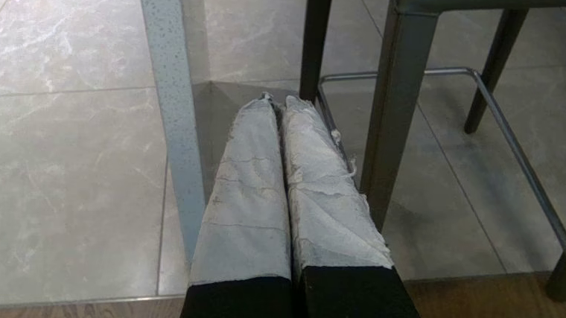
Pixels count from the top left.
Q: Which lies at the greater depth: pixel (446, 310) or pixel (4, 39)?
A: Comparing how far pixel (446, 310) and pixel (4, 39) are from the camera, the farther is pixel (4, 39).
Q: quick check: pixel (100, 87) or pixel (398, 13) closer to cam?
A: Of pixel (100, 87) and pixel (398, 13), the lower depth value goes to pixel (398, 13).
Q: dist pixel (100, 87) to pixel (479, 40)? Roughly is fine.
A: A straight line from pixel (100, 87) to pixel (479, 40) would be 1.1 m long.
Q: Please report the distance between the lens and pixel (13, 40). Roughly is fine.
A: The distance from the camera to pixel (13, 40) is 1.4 m.
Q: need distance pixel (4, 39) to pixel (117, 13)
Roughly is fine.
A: The 3D distance between pixel (4, 39) and pixel (117, 13) comes to 0.4 m.
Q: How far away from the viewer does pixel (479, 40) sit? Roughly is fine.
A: Looking through the camera, pixel (479, 40) is about 1.5 m away.
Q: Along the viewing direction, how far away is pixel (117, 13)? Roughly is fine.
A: Seen from the camera, pixel (117, 13) lies at a depth of 1.5 m.
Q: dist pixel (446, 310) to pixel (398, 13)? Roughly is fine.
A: The real-world distance between pixel (446, 310) and pixel (398, 13) is approximately 0.6 m.
